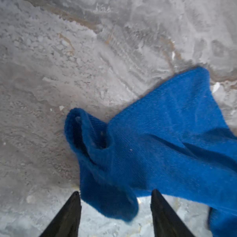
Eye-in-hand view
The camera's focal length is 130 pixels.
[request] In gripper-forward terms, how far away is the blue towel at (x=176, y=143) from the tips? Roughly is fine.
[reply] About 0.04 meters along the axis.
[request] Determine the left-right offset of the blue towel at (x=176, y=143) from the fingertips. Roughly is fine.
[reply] About 0.06 meters right.
